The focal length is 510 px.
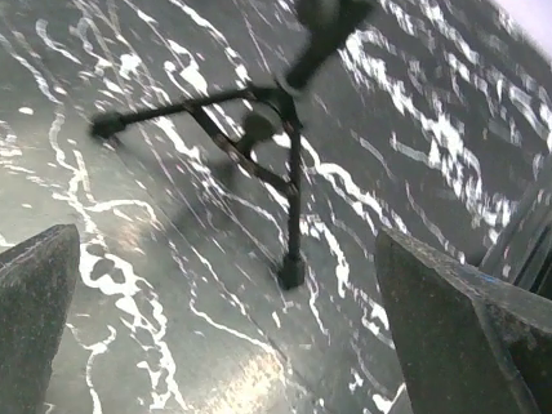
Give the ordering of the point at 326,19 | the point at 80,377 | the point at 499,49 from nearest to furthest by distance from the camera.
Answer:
the point at 326,19
the point at 80,377
the point at 499,49

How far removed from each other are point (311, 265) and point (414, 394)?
0.728 ft

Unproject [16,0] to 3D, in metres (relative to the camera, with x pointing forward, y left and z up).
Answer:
(0.323, 0.178, 0.141)

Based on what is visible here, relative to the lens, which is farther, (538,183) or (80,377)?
(538,183)

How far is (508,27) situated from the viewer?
609 mm

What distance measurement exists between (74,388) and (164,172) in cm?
13.9

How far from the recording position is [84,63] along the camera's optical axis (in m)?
0.329

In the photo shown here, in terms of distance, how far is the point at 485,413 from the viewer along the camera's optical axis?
0.093m

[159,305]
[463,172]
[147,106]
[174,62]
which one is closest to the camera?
[159,305]

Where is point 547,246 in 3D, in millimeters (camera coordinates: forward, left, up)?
(469, -240, -35)

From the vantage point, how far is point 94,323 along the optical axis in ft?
0.883

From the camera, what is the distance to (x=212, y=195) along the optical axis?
13.14 inches

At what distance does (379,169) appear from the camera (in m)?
0.415

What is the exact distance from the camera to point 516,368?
8.3cm

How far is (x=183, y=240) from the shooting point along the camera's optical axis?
1.023ft

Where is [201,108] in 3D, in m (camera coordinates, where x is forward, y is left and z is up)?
(0.301, 0.045, 0.059)

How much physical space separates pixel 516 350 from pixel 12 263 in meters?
0.098

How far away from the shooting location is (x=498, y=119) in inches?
20.50

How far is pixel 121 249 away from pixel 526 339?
0.247 m

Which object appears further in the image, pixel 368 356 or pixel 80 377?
pixel 368 356

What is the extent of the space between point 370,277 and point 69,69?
252 millimetres

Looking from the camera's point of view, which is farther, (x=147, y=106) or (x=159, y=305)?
(x=147, y=106)

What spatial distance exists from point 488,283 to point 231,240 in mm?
234
